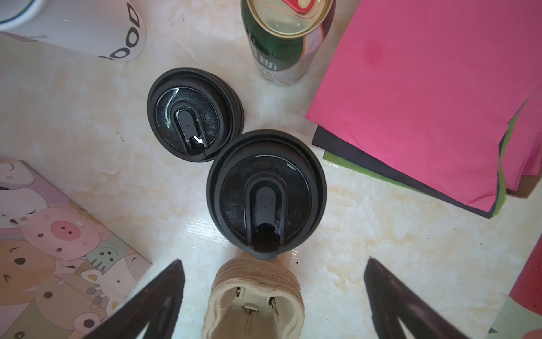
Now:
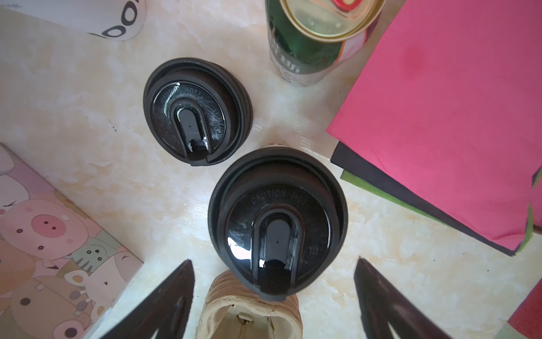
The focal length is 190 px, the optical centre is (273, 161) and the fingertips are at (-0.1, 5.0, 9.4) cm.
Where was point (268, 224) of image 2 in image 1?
[256, 191]
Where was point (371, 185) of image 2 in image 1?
[351, 163]
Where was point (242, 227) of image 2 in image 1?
[235, 197]
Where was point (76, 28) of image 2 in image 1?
[87, 52]
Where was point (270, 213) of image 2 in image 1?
[257, 182]
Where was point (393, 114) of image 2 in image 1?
[362, 97]
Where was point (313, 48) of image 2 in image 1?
[281, 44]
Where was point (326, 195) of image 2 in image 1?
[303, 163]
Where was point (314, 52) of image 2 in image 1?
[283, 48]
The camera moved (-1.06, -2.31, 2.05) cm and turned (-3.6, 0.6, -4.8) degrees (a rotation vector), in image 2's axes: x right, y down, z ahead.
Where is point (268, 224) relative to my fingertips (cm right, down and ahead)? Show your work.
Same point in image 1: (256, 191)
Lens distortion: small
Corrected for the turn = (256, 191) rotated by (3.6, -0.6, 4.8) degrees = (252, 177)
Disparity in y = 177 − 224 = -47 px
Pixels from centre = 177 − 161 = 16 px
Depth = (focal length × move down − pixels from centre × move ahead) / disparity = (190 × (-2.31) − 16 × 2.05) / (-47) = (-438.9 − 32.8) / (-47) = -471.7 / (-47) = 10.0 cm
Right of the camera ≈ -0.3 cm
Down from the camera ≈ 3.1 cm
Offset = (right, down, depth) − fingertips = (-0.3, 3.1, 10.0) − (-0.1, 5.0, 9.4) = (-0.2, -1.9, 0.6) cm
Between the fingers? maybe
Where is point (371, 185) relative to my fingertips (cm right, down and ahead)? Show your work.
Same point in image 1: (351, 163)
Lens distortion: small
Corrected for the turn = (351, 163) rotated by (3.6, -0.6, 4.8) degrees = (349, 158)
Disparity in y = 158 − 185 = -27 px
Pixels from centre = 158 − 161 = -3 px
Depth = (focal length × move down − pixels from centre × move ahead) / disparity = (190 × (-2.31) − (-3) × 2.05) / (-27) = (-438.9 − (-6.15)) / (-27) = -432.75 / (-27) = 16.0 cm
Right of the camera = (x − centre x) × depth / focal length = (371 − 273) × 16.0 / 190 = 8.3 cm
Down from the camera = (y − centre y) × depth / focal length = (185 − 161) × 16.0 / 190 = 2.0 cm
Offset = (right, down, depth) − fingertips = (8.3, 2.0, 16.0) − (-0.1, 5.0, 9.4) = (8.4, -3.0, 6.6) cm
Between the fingers? no
